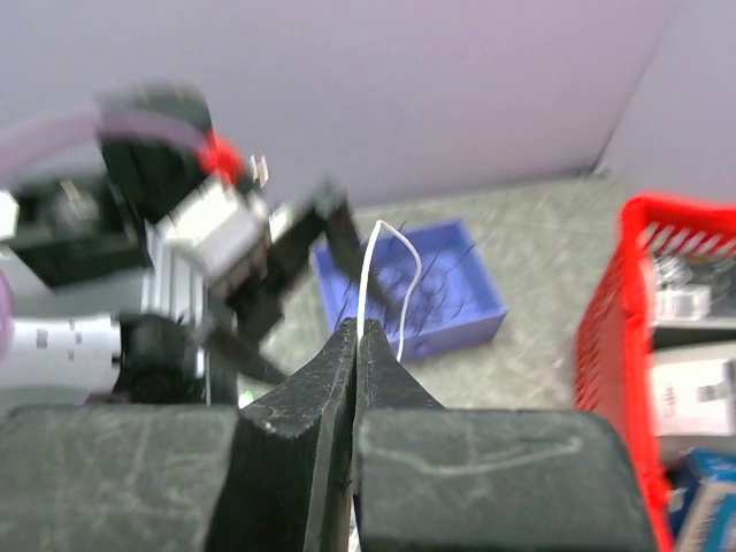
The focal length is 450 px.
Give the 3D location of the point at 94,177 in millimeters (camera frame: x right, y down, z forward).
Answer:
(-213, -73, 338)

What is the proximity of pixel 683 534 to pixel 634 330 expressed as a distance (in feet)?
0.552

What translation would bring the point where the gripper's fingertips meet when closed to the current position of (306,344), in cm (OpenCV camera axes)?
(-9.3, 8.1, 48.6)

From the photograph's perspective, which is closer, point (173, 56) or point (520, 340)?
point (173, 56)

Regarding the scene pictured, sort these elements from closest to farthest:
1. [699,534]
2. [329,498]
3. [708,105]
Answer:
[329,498] → [699,534] → [708,105]

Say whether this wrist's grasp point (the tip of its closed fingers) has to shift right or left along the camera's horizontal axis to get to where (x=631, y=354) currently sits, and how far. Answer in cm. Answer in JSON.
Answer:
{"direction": "right", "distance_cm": 22.1}

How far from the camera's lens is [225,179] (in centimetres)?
24.1

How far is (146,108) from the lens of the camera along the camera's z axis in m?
0.282

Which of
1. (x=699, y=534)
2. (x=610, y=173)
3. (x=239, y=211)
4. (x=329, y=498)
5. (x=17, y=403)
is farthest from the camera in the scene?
(x=610, y=173)

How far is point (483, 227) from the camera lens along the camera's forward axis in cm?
76.6

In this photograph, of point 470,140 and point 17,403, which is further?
point 470,140

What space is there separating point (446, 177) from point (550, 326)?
311 millimetres

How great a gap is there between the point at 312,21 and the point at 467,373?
1.597ft

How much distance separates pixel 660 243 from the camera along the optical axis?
0.498m

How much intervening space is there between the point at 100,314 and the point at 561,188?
790 millimetres

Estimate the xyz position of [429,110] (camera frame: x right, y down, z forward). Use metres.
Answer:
(0.079, -0.244, 0.677)

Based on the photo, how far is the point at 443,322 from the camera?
0.652 m

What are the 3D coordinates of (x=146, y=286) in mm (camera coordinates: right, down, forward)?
(-350, 20, 683)

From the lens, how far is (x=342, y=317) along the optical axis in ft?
2.146

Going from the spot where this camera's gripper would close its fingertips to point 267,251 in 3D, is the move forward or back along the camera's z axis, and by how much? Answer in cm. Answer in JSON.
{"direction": "forward", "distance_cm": 14.0}

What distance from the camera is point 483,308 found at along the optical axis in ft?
2.100

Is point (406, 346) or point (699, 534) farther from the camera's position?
point (406, 346)

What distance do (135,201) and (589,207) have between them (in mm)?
731

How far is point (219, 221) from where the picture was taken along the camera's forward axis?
0.759 ft

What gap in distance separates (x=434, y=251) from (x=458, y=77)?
0.843 feet

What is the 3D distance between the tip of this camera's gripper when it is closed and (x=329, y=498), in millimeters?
89

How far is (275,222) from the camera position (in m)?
0.292
